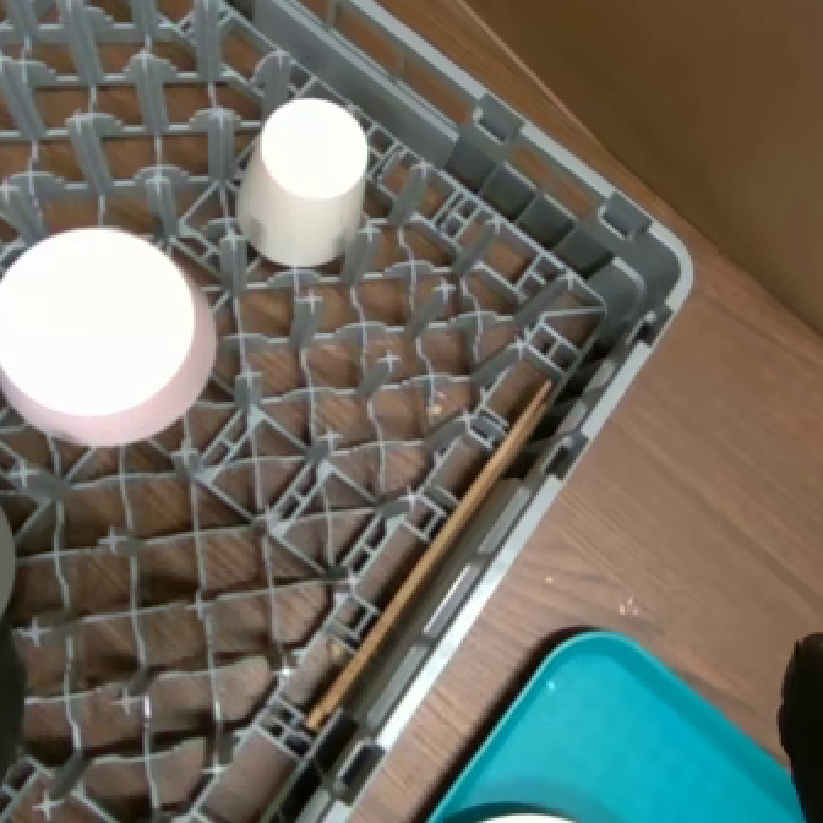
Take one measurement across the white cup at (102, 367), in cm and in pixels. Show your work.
Physical span ≈ 11.1 cm
Edge pixels: (102, 229), (102, 444)
Span in the image = 444 - 229 = 215 px
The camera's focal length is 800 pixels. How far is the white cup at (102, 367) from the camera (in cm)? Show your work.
Depth = focal length × physical span / span in the image = 800 × 11.1 / 215 = 41.3 cm
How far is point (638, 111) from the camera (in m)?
0.56
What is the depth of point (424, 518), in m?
0.49
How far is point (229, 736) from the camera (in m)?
0.44
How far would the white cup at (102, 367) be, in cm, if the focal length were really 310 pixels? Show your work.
Depth = focal length × physical span / span in the image = 310 × 11.1 / 215 = 16.0 cm
